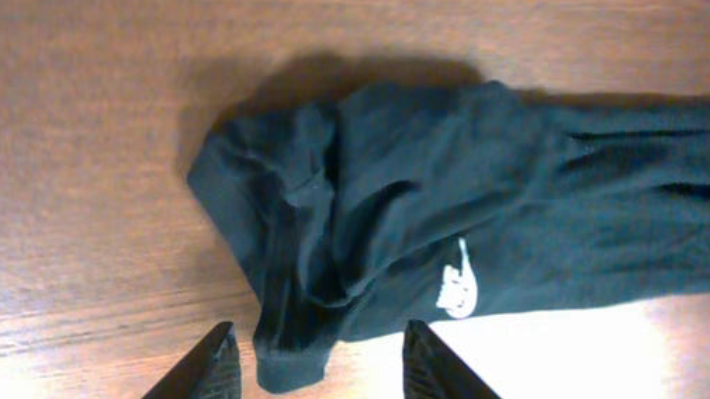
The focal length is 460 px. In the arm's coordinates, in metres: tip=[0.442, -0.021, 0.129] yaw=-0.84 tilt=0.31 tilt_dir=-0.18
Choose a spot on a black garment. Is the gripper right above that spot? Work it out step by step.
Black garment: at (602, 203)
Where the gripper would land: (257, 185)
Error right in the image ≈ 0.200 m
Error up in the image ≈ -0.022 m
Image right, in the arm's axes = (cos(yaw), sin(yaw)) = (cos(-0.84), sin(-0.84)) = (0.667, -0.745)
Image up, in the arm's axes = (-sin(yaw), cos(yaw)) = (0.745, 0.667)
Move = error right · image right + error up · image up = 0.200 · (0.667, -0.745) + (-0.022) · (0.745, 0.667) = (0.117, -0.164) m
Goal = tip + move = (0.442, -0.021) + (0.117, -0.164) = (0.559, -0.185) m
Distance to move = √(0.117² + (-0.164)²) = 0.201 m
Lined up (within 0.02 m)? 0.201 ≥ 0.02, so no
